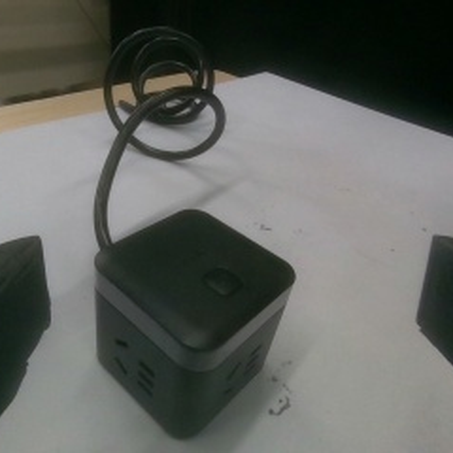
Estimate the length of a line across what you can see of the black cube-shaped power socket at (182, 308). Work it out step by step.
Real size ≈ 7.8 cm
Edge pixels: (115, 376), (249, 241)
Apparent size = √((249 - 115)² + (376 - 241)²) = 190 px
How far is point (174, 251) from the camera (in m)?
0.16
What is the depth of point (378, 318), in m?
0.22
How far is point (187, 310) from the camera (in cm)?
13.4
